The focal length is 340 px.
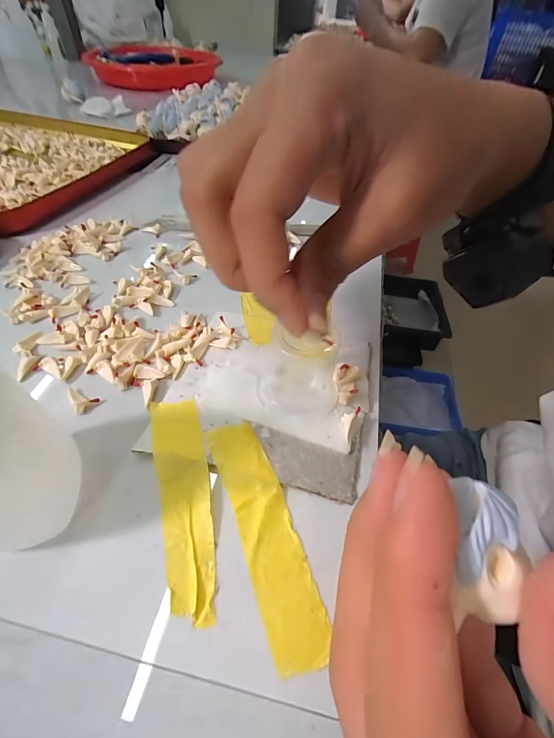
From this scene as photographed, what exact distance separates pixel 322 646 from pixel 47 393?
152 mm

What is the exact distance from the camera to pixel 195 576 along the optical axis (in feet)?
0.37

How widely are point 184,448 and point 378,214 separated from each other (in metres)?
0.11

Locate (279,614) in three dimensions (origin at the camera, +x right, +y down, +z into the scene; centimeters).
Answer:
(0.1, 7.8, 10.8)

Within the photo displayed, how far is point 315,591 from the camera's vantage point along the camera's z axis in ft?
0.37

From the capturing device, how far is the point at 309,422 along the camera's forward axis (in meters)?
0.15

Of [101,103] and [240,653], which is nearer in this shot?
[240,653]

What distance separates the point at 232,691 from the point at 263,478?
62 mm

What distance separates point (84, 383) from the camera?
0.16m

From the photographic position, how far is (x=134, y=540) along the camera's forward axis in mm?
120

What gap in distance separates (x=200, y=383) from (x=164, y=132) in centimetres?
34.5

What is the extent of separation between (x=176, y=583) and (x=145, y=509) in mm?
28

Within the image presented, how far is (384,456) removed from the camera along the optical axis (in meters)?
0.09

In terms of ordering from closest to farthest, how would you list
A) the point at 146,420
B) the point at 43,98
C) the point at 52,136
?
the point at 146,420
the point at 52,136
the point at 43,98

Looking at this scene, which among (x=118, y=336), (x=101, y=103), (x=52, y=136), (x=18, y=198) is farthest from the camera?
(x=101, y=103)

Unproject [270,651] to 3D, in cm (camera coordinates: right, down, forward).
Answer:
(-0.2, 8.5, 10.3)

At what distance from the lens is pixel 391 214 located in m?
0.11

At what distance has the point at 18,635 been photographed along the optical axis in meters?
0.10

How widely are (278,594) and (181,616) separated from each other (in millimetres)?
31

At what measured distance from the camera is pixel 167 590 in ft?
0.36

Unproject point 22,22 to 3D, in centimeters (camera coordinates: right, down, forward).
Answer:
(-47.8, -65.1, 64.1)

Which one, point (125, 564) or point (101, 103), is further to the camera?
point (101, 103)
